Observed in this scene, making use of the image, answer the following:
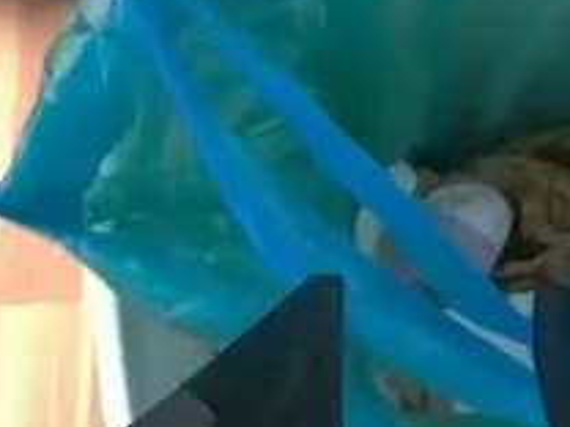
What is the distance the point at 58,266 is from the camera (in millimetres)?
481

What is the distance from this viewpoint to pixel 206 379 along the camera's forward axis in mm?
80

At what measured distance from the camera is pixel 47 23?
0.53m

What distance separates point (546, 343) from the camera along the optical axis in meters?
0.10

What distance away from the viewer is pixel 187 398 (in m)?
0.08

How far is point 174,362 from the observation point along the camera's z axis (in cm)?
17.4

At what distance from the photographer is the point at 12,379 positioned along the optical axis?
46.3 centimetres
